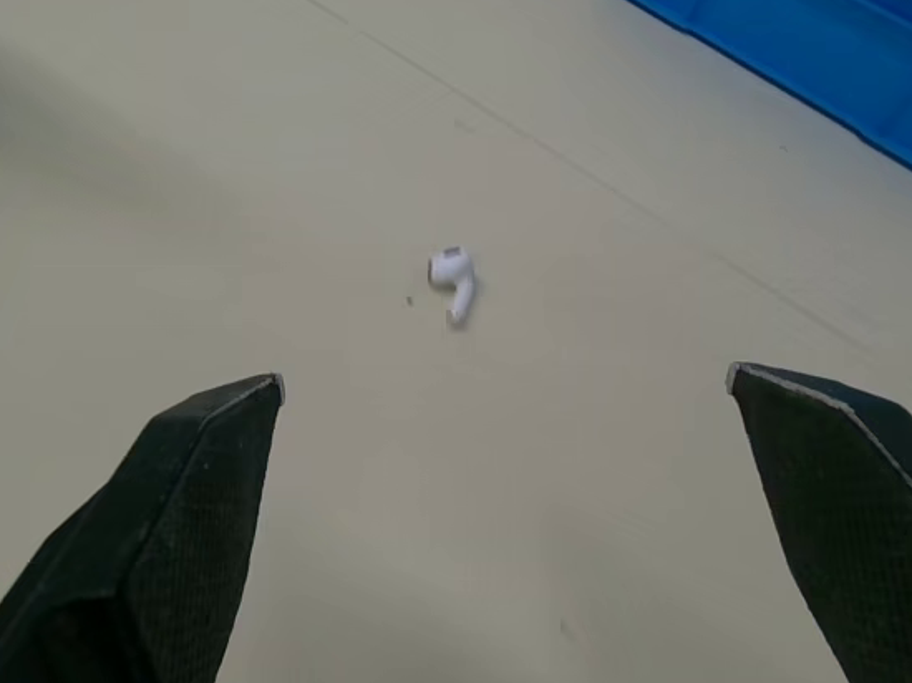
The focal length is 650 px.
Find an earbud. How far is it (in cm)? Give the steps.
Location: (448, 266)
Edges: (442, 252), (469, 311)
Size in pixels = sqrt((469 - 442)^2 + (311 - 252)^2) = 65 px
True size: about 2.5 cm
Distance from the camera = focal length * true size / size in pixels = 650 * 2.5 / 65 = 25.0 cm
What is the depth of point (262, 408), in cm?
9.4
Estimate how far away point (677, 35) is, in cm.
45.7
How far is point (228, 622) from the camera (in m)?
0.078
